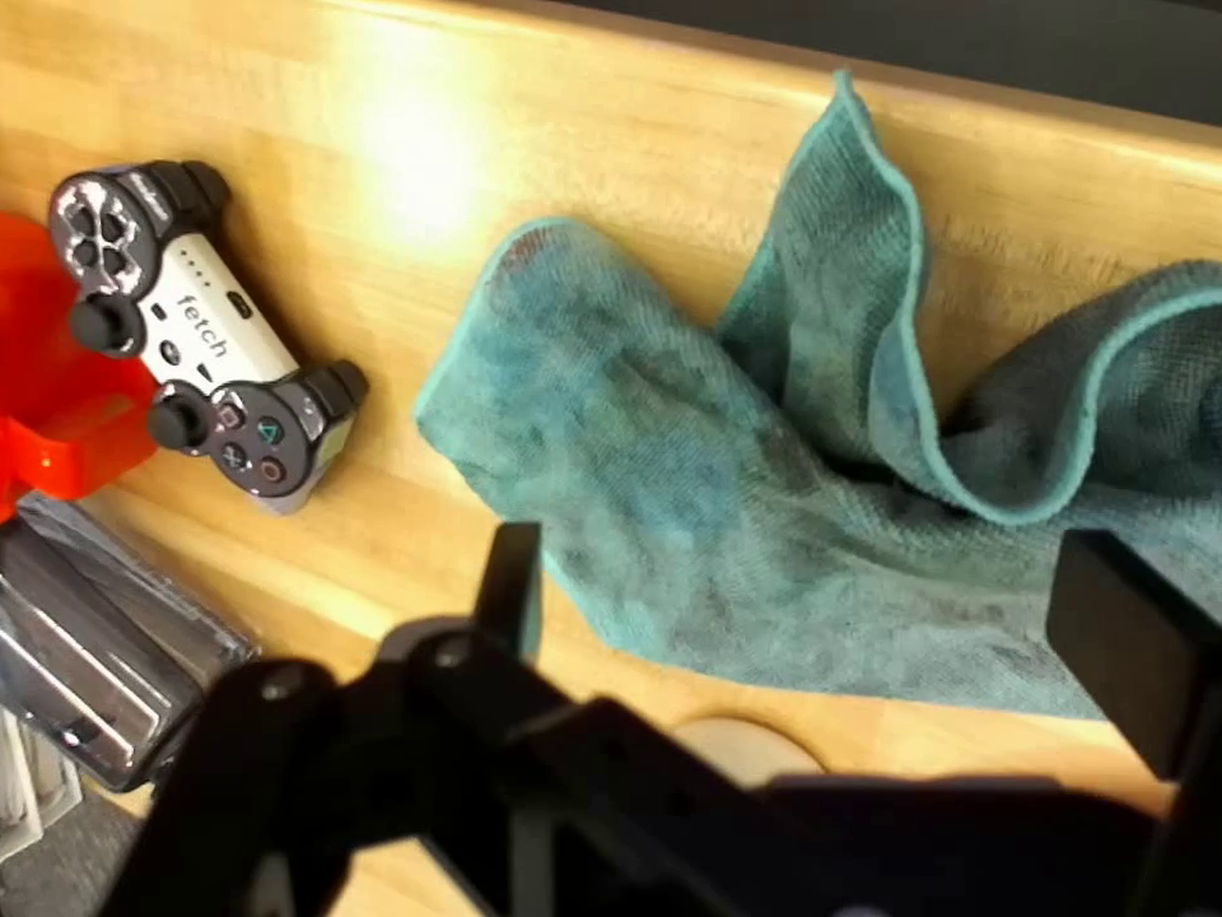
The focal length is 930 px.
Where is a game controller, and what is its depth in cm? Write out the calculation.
Location: (195, 330)
Endpoints: (87, 172), (314, 489)
Size in the image = √((314 - 87)² + (489 - 172)²) = 390 px
Real size ≈ 13.5 cm
Distance from the camera = focal length · real size / size in the image = 930 · 13.5 / 390 = 32.2 cm
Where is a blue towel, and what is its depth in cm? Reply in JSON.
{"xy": [783, 549], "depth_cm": 28.4}
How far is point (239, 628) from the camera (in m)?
0.50
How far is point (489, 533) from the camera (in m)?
0.38
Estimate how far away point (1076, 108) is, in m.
0.24
